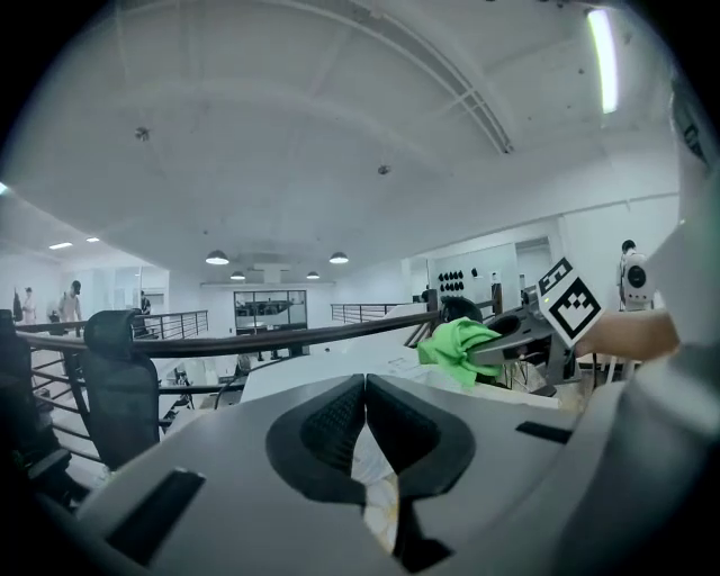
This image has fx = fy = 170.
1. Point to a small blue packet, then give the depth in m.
There isn't a small blue packet in this view.
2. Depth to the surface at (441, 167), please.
About 2.76m from the camera.
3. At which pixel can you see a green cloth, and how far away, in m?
(460, 343), 0.23m
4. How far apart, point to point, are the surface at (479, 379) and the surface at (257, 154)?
Just about 3.69m.
